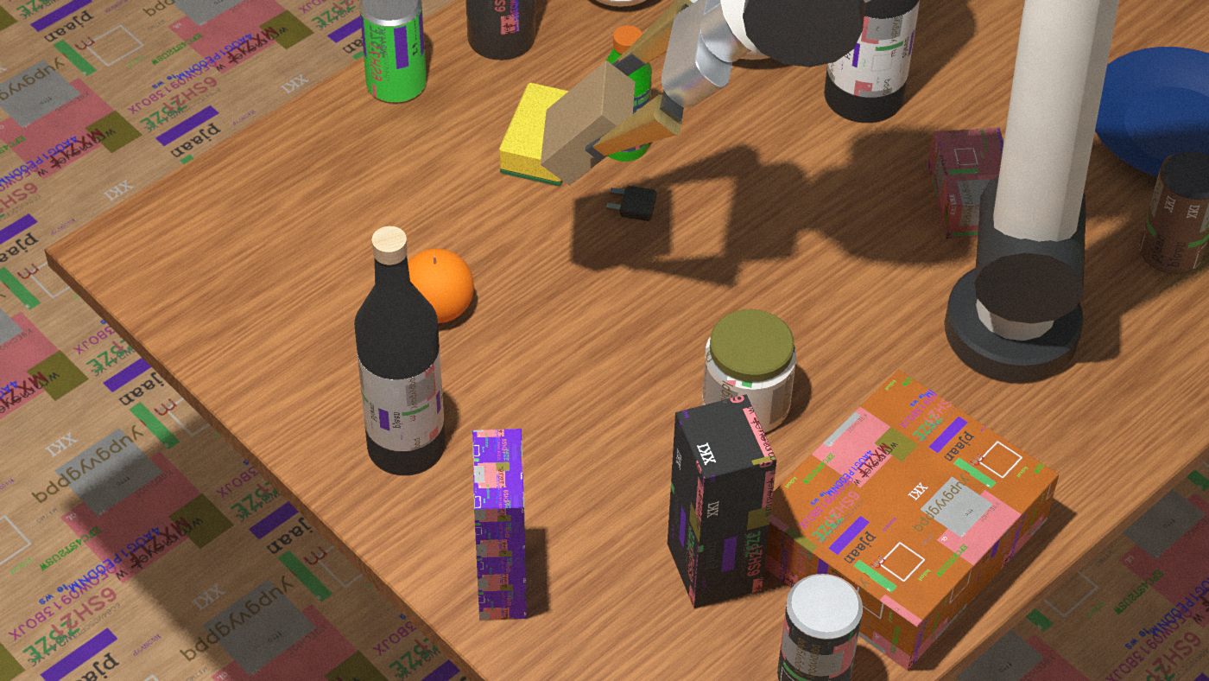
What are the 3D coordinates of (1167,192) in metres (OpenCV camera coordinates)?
(0.563, -0.148, 2.408)

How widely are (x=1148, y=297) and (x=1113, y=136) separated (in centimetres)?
21.4

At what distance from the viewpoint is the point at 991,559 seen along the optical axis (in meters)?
2.208

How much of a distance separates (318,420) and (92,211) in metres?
1.353

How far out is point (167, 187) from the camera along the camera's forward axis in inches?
100.15

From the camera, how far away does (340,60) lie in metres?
3.795

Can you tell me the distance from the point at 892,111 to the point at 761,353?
1.478 feet

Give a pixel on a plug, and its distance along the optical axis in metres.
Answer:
[634,202], 2.522 metres

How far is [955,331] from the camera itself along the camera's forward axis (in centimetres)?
239.6

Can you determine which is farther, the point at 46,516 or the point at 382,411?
the point at 46,516

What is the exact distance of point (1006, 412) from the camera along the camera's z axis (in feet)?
7.785

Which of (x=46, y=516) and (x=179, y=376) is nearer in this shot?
(x=179, y=376)

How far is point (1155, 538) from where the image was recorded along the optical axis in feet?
10.656

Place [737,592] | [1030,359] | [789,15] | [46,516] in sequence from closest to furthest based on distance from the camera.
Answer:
1. [789,15]
2. [737,592]
3. [1030,359]
4. [46,516]

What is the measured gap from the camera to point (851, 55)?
254.9 centimetres

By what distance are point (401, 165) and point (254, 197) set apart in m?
0.160

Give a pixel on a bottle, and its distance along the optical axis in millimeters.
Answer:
(399, 365), 2181 millimeters

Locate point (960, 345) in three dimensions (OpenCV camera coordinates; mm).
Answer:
(354, 5, 2396)

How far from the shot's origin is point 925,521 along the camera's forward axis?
2.198 meters
